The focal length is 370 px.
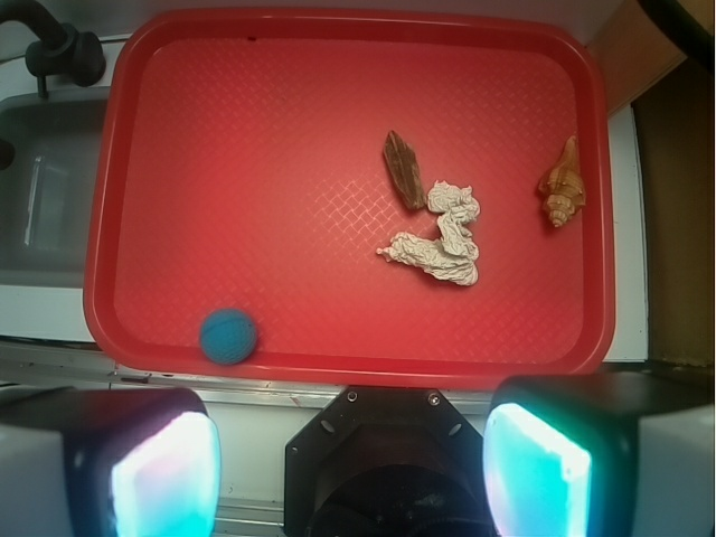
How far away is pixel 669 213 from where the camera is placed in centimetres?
27.0

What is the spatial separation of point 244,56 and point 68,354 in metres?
0.299

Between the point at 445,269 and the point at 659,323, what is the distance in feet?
0.611

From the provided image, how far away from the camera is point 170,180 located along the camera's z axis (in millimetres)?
307

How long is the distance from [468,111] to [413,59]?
0.215ft

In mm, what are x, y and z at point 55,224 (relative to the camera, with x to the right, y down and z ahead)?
(-256, -45, 315)

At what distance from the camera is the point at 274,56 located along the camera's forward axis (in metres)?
0.314

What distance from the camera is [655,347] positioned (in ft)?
0.919

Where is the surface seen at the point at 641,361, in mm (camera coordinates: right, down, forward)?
(247, 72, 283)

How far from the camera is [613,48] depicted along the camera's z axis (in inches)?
10.75

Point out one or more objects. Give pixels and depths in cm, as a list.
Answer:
- chip (403,170): 28.7 cm

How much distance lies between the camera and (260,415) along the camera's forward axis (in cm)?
28.9

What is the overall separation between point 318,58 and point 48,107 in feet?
0.862

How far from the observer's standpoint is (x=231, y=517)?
28.2cm

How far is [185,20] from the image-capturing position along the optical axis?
308 mm
